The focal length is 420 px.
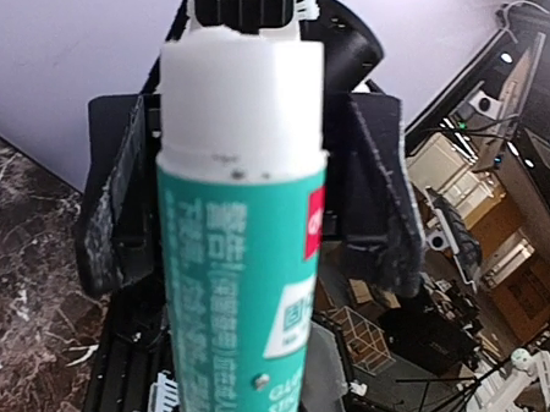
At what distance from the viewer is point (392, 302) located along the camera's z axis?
11.490 feet

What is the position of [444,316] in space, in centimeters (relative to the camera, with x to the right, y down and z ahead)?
(145.7, 93.1, 331.9)

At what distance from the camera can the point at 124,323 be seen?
50.8 cm

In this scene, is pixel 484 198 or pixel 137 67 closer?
pixel 137 67

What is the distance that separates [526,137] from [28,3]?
18.652ft

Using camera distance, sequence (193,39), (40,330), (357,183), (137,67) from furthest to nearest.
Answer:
(137,67), (40,330), (357,183), (193,39)

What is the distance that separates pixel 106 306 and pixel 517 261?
565.8 cm

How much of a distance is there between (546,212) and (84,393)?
6.011 m

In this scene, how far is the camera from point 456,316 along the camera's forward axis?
3519 millimetres

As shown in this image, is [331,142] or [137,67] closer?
[331,142]

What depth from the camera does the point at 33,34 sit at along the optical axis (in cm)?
56.4

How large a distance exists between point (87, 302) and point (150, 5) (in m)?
0.447

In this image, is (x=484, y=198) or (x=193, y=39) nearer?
(x=193, y=39)

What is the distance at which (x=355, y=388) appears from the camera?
0.793 metres

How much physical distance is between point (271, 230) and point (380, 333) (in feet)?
10.577

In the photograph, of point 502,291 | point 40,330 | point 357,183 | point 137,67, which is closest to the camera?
point 357,183

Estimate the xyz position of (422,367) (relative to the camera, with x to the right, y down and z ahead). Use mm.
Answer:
(1391, 1485, 3558)

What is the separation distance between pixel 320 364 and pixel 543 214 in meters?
5.474

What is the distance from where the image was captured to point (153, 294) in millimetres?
549

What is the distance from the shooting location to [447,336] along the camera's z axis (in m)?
3.417

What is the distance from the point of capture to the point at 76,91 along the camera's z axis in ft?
2.040

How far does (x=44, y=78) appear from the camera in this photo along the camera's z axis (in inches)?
23.71

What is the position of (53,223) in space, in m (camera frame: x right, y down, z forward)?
(-0.320, 0.026, 0.548)
